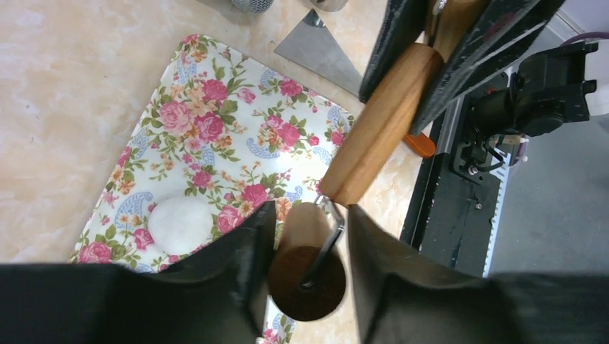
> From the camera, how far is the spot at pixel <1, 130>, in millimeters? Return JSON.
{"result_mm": 259}
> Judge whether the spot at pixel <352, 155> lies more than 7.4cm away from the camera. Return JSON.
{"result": true}
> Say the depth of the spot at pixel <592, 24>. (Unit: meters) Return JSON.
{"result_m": 0.574}
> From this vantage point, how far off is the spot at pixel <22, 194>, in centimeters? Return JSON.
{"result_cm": 26.0}
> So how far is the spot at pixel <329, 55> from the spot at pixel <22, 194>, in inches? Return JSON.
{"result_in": 13.4}
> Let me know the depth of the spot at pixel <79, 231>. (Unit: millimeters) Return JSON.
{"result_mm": 272}
